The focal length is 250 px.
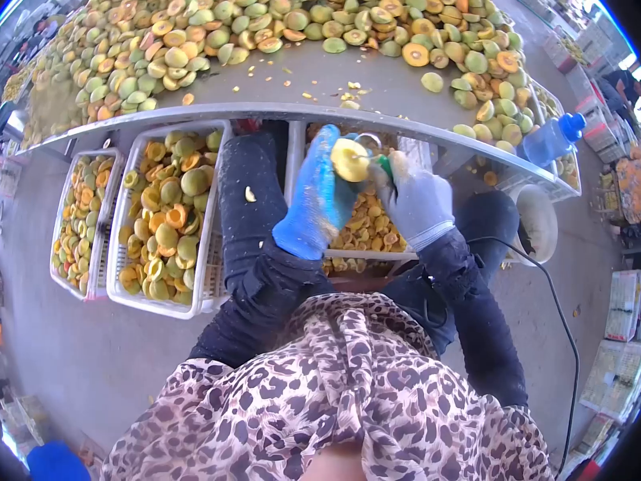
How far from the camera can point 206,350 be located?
253 mm

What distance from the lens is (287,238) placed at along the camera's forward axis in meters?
0.257

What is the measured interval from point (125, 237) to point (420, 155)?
0.839 meters

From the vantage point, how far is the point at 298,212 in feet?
0.826

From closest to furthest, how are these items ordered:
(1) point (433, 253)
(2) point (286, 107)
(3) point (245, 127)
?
(1) point (433, 253)
(2) point (286, 107)
(3) point (245, 127)

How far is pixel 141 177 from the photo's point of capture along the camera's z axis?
0.580 m

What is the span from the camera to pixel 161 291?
53.4 cm

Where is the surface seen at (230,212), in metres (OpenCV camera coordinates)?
(-0.157, -0.050, 0.412)

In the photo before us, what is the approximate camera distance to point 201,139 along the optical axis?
23.15 inches

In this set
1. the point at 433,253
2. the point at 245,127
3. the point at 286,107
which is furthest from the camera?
the point at 245,127

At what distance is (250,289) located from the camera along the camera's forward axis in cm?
26.3

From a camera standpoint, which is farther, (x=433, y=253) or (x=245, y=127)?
(x=245, y=127)

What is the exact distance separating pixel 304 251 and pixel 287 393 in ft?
0.480

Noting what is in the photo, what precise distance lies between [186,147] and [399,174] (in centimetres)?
55.8

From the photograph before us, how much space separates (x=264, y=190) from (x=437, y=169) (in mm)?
463

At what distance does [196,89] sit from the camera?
461mm

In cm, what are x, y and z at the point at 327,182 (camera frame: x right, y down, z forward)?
(0.7, -6.1, 25.5)

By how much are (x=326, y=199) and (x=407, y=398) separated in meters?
0.205

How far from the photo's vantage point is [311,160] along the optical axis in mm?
252

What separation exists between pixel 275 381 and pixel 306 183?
0.189 metres

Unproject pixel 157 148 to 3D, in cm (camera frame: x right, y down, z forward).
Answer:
(-47.8, -27.1, 57.3)

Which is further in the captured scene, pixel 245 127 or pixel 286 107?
pixel 245 127
